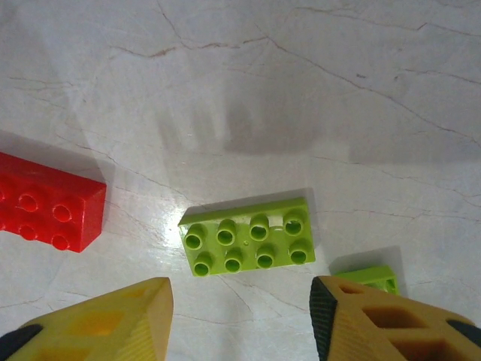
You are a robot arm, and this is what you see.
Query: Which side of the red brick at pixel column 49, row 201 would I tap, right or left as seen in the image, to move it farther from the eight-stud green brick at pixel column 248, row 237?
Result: Right
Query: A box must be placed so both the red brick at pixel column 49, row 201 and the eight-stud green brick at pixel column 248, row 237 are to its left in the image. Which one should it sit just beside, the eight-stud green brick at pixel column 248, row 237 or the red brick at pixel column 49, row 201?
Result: The eight-stud green brick
